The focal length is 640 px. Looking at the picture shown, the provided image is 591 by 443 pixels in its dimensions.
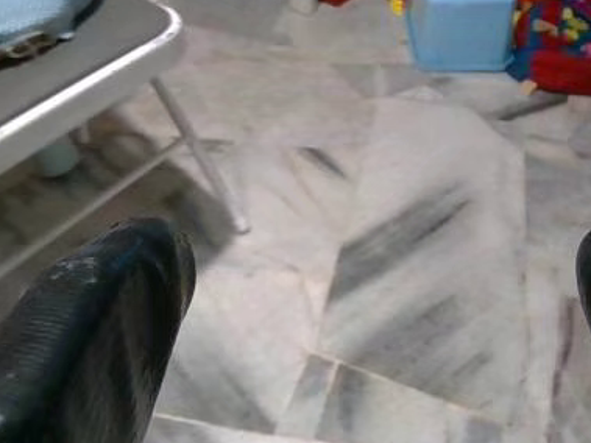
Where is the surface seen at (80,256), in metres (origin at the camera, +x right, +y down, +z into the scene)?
(-0.027, 0.004, 0.080)

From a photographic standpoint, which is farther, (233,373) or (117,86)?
(233,373)

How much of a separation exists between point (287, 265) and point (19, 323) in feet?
3.30

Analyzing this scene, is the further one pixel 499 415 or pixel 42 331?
pixel 499 415

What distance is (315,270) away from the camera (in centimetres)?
106.5

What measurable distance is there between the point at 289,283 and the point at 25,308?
3.226 ft

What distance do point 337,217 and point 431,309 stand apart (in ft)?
0.82

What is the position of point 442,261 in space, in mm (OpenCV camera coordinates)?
(255, 69, 1071)

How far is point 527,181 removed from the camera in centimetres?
120.3

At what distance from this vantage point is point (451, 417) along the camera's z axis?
0.88 metres

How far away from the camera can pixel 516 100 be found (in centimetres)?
138.8

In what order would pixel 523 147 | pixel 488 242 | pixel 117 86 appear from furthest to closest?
pixel 523 147, pixel 488 242, pixel 117 86

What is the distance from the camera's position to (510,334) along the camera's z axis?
0.97m

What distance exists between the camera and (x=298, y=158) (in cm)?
126.2

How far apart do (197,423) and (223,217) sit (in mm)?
391

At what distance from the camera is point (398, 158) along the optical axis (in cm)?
125.7

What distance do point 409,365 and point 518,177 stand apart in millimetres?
493

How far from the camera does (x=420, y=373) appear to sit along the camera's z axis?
928 millimetres

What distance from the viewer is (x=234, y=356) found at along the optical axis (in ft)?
3.14

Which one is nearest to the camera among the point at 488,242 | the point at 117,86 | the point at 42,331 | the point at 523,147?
the point at 42,331

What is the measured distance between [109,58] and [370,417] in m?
0.59

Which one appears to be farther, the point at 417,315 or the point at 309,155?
the point at 309,155

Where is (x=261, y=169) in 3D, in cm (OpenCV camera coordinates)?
(-6.5, -10.2, 124.2)
